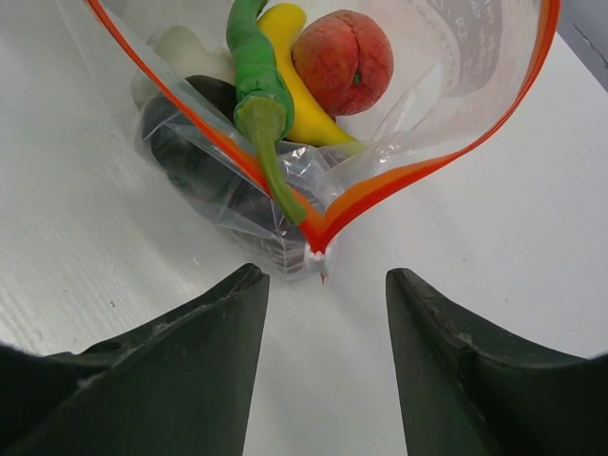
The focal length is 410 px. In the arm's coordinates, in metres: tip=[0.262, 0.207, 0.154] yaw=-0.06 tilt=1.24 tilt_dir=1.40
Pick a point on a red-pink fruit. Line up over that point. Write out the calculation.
Red-pink fruit: pixel (342, 47)
Going straight down, the gripper lands at: (262, 322)
Offset right in the image ≈ 0.019 m
Offset up in the image ≈ 0.143 m
Image right, in the arm's axes = (cos(yaw), sin(yaw)) = (cos(-0.06), sin(-0.06)) = (0.998, -0.060)
Image up, in the arm's axes = (-sin(yaw), cos(yaw)) = (0.060, 0.998)
Move = offset right × image right + offset up × image up = 0.019 × (0.998, -0.060) + 0.143 × (0.060, 0.998) = (0.028, 0.142) m
Target = tip + move = (0.262, 0.207) + (0.028, 0.142) = (0.290, 0.349) m
Distance to move = √(0.028² + 0.142²) = 0.145 m
Lined up before the move (within 0.02 m)? 0.145 ≥ 0.02, so no
